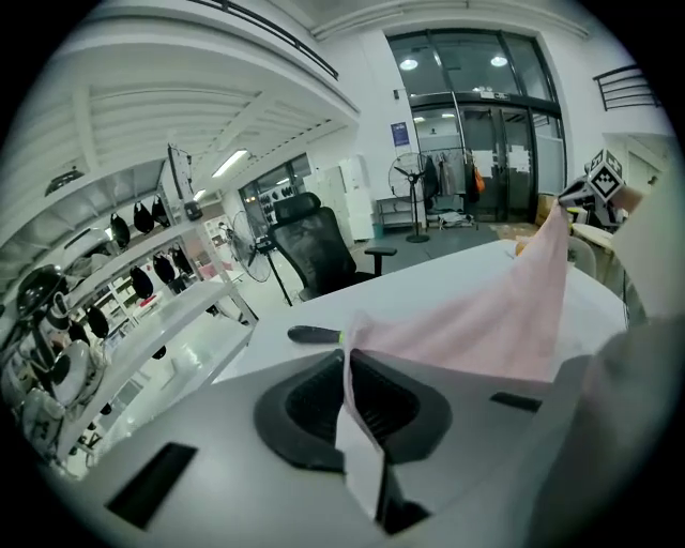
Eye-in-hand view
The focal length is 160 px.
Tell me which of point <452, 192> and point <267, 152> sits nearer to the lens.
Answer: point <452, 192>
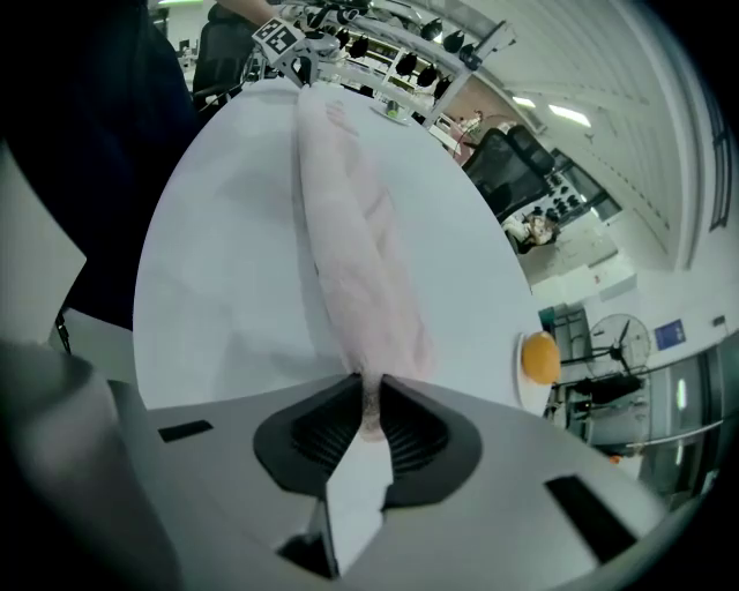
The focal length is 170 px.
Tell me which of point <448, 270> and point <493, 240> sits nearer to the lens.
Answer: point <448, 270>
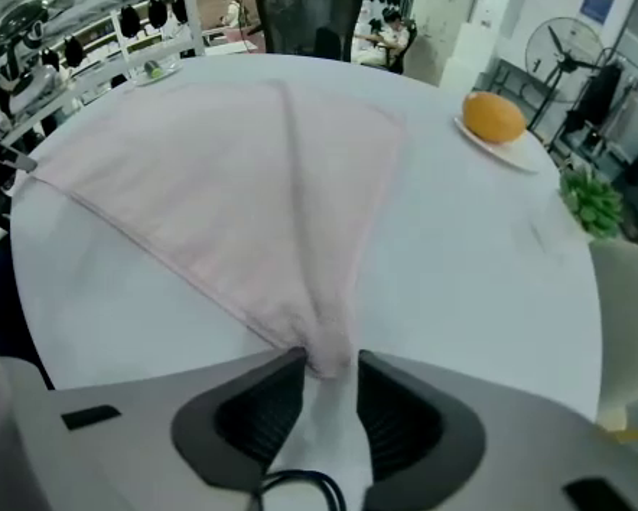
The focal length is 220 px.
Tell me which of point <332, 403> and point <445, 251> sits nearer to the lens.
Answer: point <332, 403>
